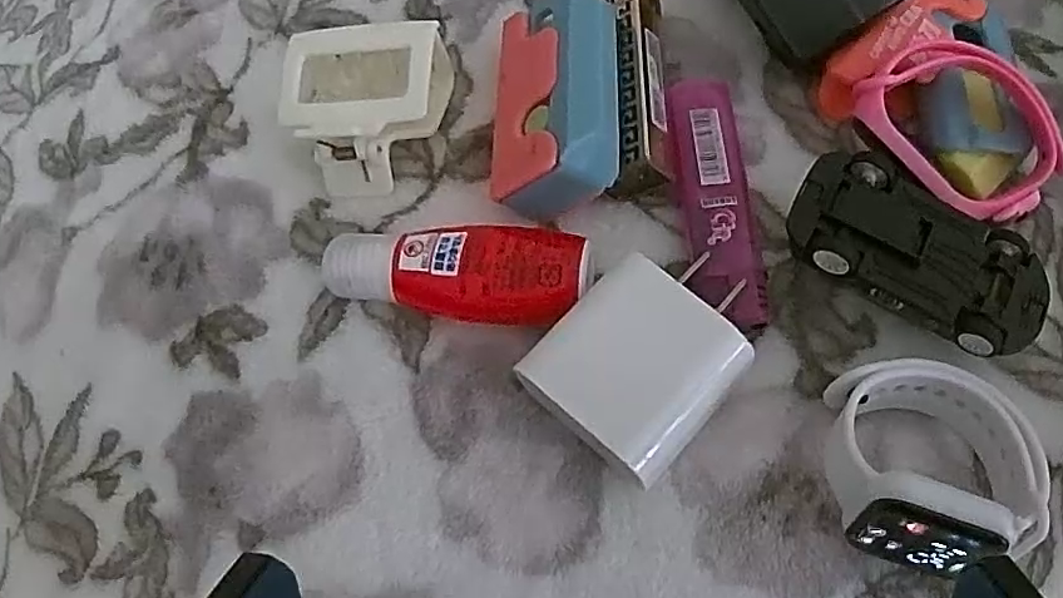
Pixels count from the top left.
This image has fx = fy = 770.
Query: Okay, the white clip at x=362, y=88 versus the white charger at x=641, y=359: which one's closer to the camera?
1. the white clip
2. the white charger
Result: 2
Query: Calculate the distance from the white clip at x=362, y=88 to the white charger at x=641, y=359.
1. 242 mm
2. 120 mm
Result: 2
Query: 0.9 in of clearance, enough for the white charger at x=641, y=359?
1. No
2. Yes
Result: 1
